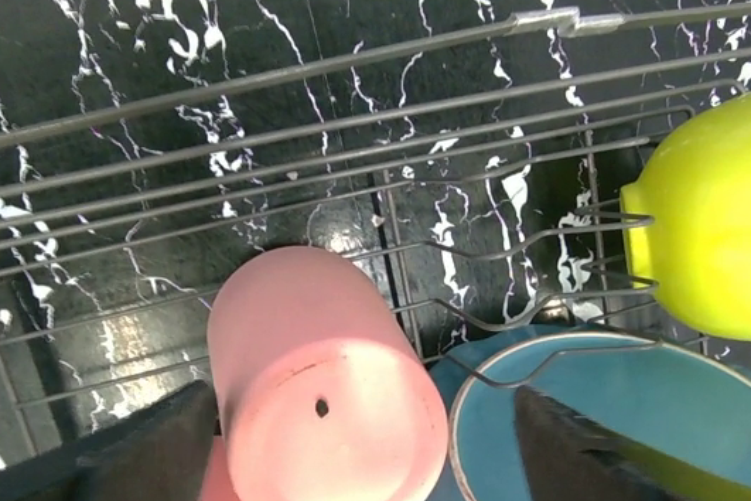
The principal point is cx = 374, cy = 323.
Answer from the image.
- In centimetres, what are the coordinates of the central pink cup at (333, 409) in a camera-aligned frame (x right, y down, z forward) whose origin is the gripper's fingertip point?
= (-0.9, 0.3, -0.6)
